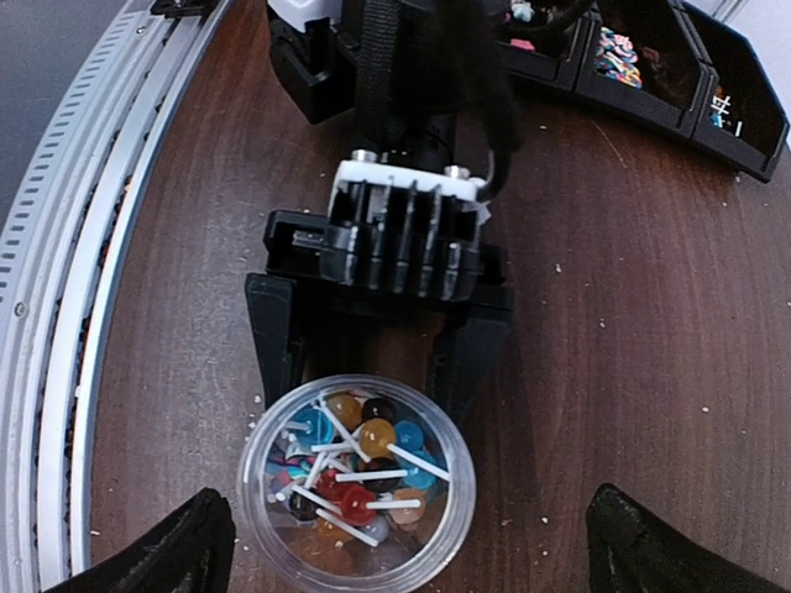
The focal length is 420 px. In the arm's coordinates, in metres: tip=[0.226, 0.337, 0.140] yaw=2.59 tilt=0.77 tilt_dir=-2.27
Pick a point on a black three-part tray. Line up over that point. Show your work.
Black three-part tray: pixel (707, 56)
Spot straight below the gripper: (388, 493)
Error right in the image ≈ 0.281 m
Error up in the image ≈ 0.304 m
Image right, in the arm's axes = (cos(yaw), sin(yaw)) = (cos(2.59), sin(2.59)) = (-0.852, 0.524)
Image up, in the arm's axes = (-sin(yaw), cos(yaw)) = (-0.524, -0.852)
Move = error right × image right + error up × image up = 0.281 × (-0.852, 0.524) + 0.304 × (-0.524, -0.852) = (-0.399, -0.112) m
New position = tip + move = (0.226, 0.337) + (-0.399, -0.112) = (-0.173, 0.225) m
Length of the move = √((-0.399)² + (-0.112)²) = 0.414 m
Lined up before moving (within 0.02 m)? 0.414 ≥ 0.02, so no
